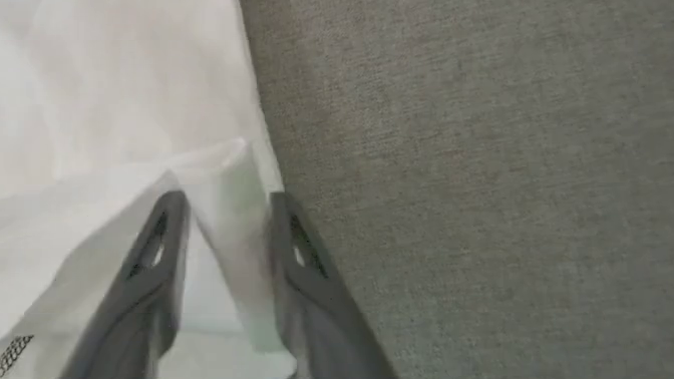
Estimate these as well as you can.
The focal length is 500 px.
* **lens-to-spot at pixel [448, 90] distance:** 15.6 cm
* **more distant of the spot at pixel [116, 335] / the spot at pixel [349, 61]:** The spot at pixel [349, 61]
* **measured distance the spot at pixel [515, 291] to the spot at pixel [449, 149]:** 4.1 cm
